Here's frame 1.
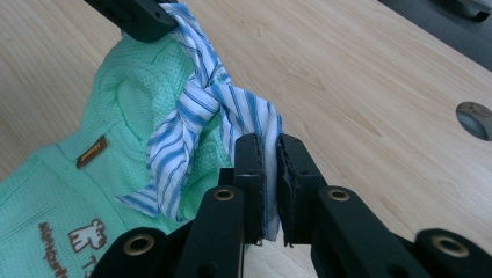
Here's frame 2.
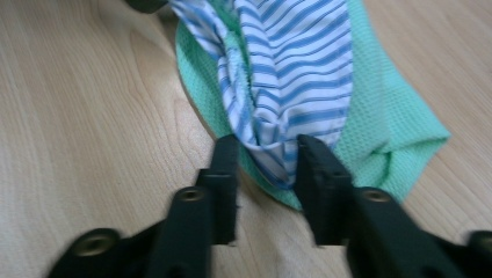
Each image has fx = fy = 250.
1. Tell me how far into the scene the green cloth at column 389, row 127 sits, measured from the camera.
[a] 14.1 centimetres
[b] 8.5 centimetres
[a]
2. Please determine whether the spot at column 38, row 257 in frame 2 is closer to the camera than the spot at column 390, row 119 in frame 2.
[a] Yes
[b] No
[a]
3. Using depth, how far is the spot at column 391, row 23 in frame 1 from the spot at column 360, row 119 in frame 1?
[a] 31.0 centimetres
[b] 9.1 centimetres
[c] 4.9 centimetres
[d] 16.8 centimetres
[d]
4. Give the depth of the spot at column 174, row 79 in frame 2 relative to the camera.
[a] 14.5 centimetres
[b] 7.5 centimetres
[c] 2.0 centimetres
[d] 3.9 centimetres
[a]
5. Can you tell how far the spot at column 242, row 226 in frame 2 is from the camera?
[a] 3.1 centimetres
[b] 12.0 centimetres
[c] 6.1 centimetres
[b]
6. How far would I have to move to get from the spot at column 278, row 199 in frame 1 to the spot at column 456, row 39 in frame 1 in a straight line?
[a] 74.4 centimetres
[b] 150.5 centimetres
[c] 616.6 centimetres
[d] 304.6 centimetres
[b]
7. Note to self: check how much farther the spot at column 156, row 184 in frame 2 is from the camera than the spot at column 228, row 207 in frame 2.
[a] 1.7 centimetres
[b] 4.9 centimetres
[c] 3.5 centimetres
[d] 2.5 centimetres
[b]
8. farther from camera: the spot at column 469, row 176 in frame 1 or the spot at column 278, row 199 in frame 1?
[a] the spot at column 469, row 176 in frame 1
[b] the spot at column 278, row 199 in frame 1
[a]
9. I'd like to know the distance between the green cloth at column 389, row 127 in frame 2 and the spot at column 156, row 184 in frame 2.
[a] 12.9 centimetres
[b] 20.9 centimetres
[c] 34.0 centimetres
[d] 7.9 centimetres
[a]
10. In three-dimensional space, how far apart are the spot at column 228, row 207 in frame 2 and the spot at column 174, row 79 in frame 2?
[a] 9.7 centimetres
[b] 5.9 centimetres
[a]
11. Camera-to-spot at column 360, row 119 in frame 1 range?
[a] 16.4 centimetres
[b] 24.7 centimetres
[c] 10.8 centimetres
[b]
